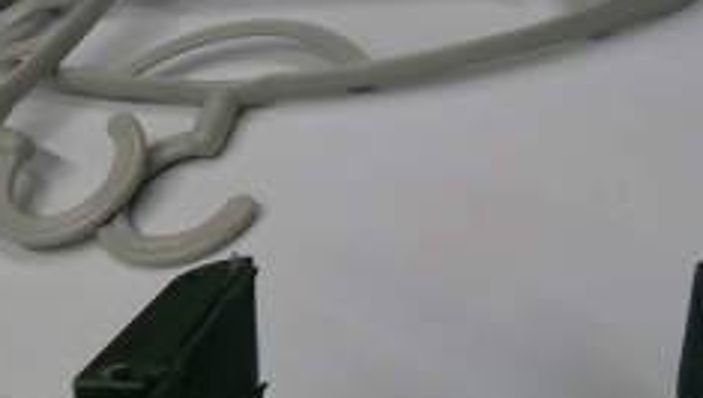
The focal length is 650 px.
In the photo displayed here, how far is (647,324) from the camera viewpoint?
0.570 ft

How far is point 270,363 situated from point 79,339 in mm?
67

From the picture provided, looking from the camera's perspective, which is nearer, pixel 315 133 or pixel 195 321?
pixel 195 321

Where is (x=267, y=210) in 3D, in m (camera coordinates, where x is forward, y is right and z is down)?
(0.239, -0.030, 0.005)

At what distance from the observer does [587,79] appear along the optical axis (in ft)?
0.845

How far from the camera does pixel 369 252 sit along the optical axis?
0.215m

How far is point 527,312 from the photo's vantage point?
0.185 meters

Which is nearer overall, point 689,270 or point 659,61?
point 689,270

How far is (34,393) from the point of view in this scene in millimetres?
201

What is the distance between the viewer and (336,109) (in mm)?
275

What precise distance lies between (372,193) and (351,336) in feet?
0.200

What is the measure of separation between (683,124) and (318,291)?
0.144 meters

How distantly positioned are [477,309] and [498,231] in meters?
0.032

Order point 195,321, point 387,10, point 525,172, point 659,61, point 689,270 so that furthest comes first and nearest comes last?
point 387,10 > point 659,61 > point 525,172 > point 689,270 > point 195,321

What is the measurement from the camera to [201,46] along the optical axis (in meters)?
0.325

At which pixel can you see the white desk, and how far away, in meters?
[492, 264], 0.200 meters

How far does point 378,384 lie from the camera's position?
17.9 cm

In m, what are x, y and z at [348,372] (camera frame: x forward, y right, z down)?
(0.183, -0.001, 0.050)
